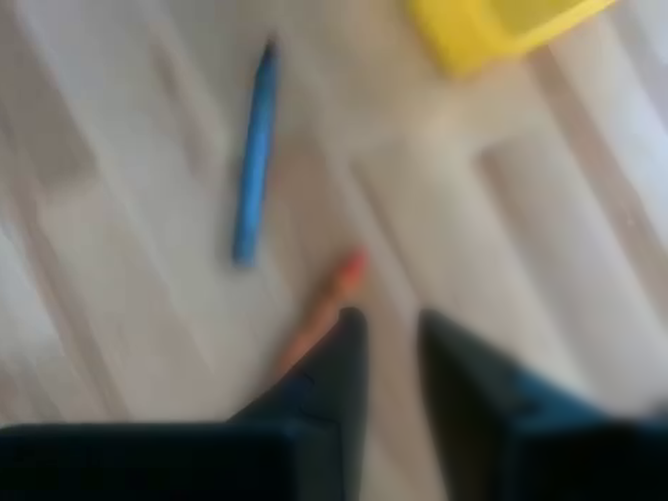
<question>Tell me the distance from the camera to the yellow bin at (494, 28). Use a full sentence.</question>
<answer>The yellow bin at (494, 28) appears at a camera distance of 132 mm.</answer>
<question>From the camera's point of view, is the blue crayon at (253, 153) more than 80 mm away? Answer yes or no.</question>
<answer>yes</answer>
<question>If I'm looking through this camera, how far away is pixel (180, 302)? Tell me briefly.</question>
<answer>The camera sees pixel (180, 302) at a depth of 184 mm.</answer>
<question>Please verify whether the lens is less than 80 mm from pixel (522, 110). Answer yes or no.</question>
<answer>no</answer>
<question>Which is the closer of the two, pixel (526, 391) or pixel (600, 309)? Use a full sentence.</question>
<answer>Looking at pixel (526, 391) and pixel (600, 309), what sits nearer the lens is pixel (526, 391).</answer>
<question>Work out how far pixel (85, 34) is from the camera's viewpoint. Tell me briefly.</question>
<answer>From the lens, pixel (85, 34) is about 186 mm away.</answer>
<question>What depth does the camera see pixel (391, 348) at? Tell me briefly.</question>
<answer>Pixel (391, 348) appears at a camera distance of 186 mm.</answer>
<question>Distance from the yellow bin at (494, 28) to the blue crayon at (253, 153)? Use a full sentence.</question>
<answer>Measured point to point, the blue crayon at (253, 153) and the yellow bin at (494, 28) are 98 mm apart.</answer>
